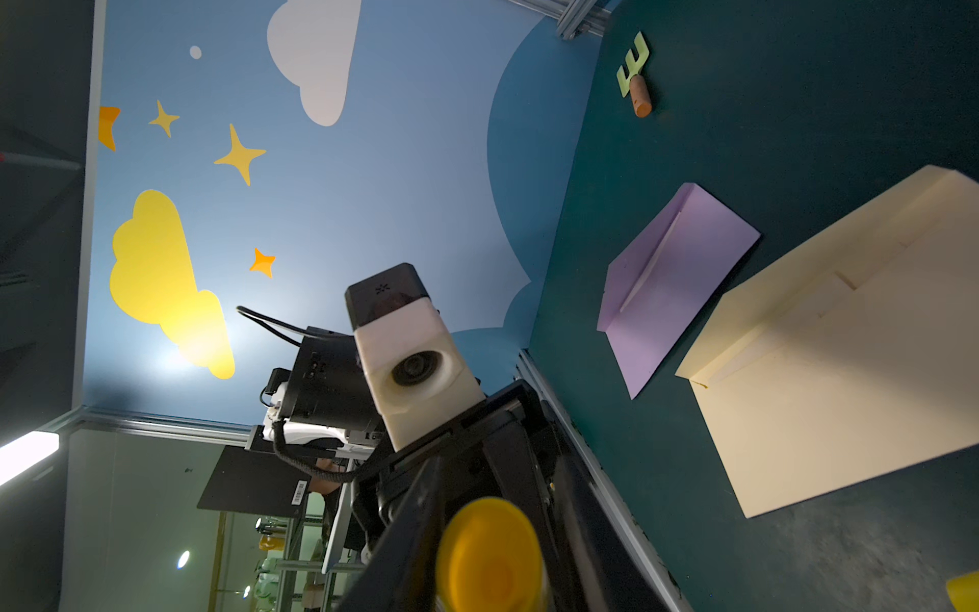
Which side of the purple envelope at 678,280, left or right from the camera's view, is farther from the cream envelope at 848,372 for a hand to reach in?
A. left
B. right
A
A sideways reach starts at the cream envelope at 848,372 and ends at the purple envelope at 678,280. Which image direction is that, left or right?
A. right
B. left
B
